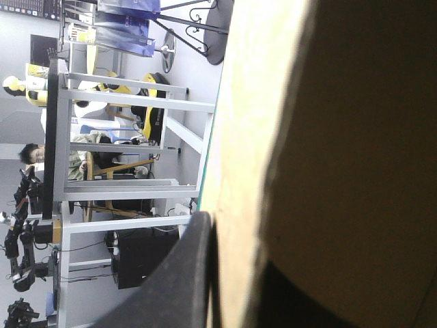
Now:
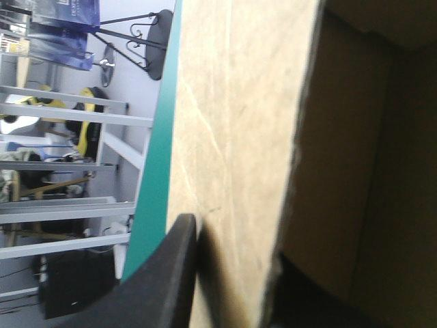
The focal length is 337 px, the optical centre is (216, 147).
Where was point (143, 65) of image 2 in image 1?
[203, 50]
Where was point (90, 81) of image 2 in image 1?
[152, 67]
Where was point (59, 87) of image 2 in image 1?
[124, 74]
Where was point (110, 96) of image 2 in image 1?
[171, 82]
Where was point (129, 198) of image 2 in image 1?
[191, 181]
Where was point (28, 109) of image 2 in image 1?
[97, 95]
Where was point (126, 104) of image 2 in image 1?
[186, 89]
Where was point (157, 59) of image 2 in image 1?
[216, 43]
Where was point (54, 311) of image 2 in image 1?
[126, 282]
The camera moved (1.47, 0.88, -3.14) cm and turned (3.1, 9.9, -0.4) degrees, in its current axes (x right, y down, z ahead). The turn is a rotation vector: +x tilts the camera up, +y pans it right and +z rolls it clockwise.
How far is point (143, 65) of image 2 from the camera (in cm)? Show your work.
Same point in image 1: (203, 50)
Lens distortion: small
Corrected for the turn = (203, 50) rotated by (-3.1, -9.9, 0.4) degrees = (145, 67)
Parallax in x = 145 − 143 = 2 px, too small to triangulate
Estimated depth ≈ 361.5 cm
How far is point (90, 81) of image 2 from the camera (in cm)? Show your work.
Same point in image 1: (152, 67)
Lens distortion: small
Corrected for the turn = (152, 67) rotated by (-3.1, -9.9, 0.4) degrees = (91, 82)
Parallax in x = 91 − 90 = 1 px, too small to triangulate
Estimated depth ≈ 501.4 cm
